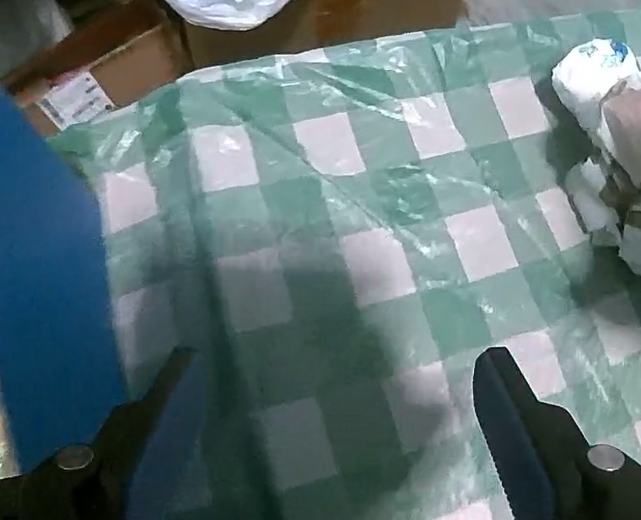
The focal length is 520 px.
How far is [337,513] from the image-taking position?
0.648ft

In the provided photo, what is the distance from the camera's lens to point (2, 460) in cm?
19.8

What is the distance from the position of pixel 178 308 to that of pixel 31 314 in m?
0.085

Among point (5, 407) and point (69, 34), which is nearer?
point (5, 407)

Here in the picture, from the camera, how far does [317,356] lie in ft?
0.731

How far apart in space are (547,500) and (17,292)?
15.0 cm

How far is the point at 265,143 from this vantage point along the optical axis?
0.255 meters

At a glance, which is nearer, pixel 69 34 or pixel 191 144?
pixel 191 144

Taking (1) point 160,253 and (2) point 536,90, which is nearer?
(1) point 160,253

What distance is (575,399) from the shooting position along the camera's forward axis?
8.92 inches

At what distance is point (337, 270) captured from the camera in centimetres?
23.9

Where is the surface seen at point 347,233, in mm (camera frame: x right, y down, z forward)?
(13, -12, 246)

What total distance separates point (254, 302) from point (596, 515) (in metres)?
0.178

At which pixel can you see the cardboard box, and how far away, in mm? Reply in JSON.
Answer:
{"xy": [46, 260], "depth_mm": 171}

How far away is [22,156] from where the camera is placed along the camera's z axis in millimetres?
166

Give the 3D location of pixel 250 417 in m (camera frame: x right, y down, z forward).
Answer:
(-0.029, 0.066, 0.208)

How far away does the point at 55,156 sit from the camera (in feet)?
0.663

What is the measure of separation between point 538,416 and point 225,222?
0.586 ft
